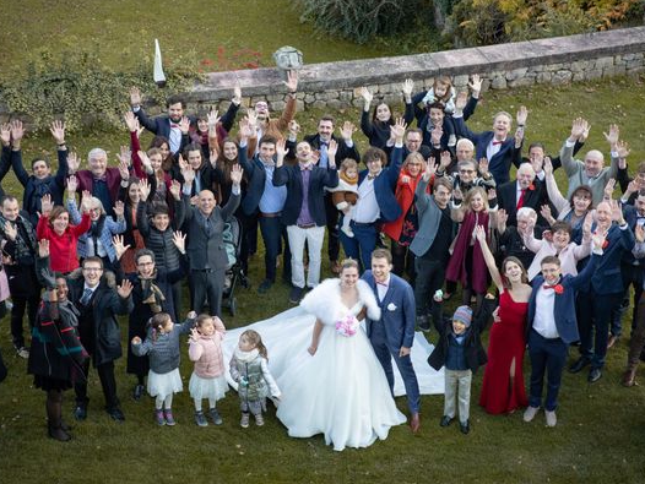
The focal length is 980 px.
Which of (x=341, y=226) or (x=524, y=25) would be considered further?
(x=524, y=25)

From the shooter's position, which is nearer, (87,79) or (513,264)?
(513,264)

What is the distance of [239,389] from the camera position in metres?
8.43

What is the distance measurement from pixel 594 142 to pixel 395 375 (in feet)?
19.5

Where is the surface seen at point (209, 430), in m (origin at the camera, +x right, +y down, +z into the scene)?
(-0.98, 1.64, 8.51)

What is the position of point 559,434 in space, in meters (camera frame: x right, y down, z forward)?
(2.09, 1.69, 8.58)

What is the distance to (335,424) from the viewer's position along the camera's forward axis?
8.36 metres

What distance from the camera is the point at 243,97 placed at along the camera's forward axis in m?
13.5

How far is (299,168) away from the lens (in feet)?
32.9

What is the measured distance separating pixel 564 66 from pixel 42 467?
10165mm

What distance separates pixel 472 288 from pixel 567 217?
46.5 inches

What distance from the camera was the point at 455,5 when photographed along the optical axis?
1699 centimetres

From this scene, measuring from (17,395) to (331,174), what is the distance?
3743mm

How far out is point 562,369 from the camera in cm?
885

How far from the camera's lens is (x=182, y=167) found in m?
9.55

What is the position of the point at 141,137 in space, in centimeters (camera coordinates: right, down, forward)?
(-247, -143, 1336)

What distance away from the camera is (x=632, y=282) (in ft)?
29.9

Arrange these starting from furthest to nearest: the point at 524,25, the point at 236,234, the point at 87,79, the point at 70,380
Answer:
1. the point at 524,25
2. the point at 87,79
3. the point at 236,234
4. the point at 70,380

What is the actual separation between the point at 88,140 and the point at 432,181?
5.41 metres

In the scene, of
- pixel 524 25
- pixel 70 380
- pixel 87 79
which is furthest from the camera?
pixel 524 25

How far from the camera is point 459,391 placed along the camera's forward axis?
843 centimetres

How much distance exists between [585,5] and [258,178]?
8.96 m

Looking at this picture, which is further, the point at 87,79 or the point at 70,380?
the point at 87,79
